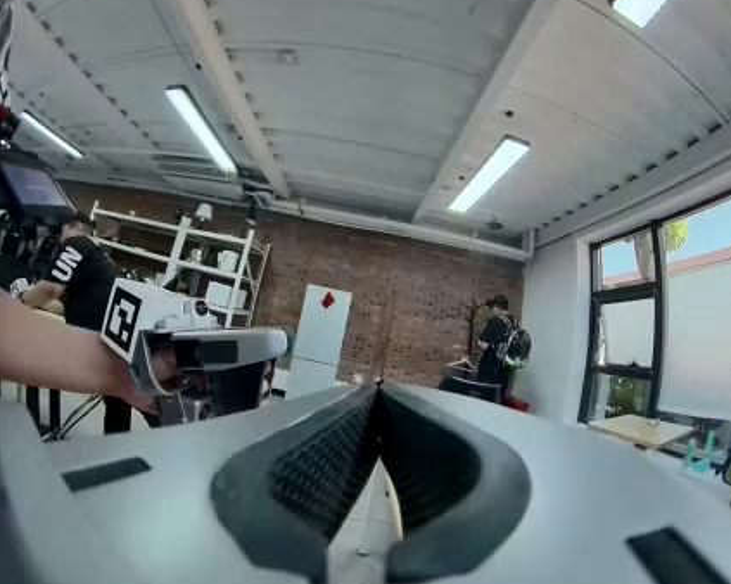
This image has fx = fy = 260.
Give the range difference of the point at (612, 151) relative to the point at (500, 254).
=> -1.93 m
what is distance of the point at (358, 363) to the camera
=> 3.24 m
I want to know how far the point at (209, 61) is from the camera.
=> 1.20 m
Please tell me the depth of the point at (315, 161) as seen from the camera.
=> 2.65 m
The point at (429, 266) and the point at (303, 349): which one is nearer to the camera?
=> the point at (303, 349)
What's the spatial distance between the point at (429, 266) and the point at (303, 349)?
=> 1.87 m
